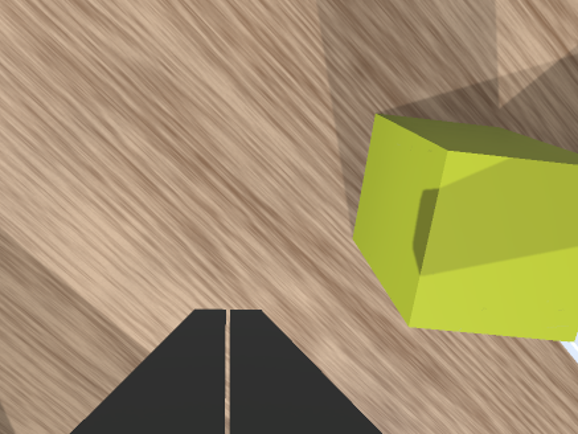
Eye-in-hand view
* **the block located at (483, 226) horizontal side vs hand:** right
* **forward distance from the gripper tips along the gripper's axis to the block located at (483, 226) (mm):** 19
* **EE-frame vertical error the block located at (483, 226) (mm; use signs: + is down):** -16
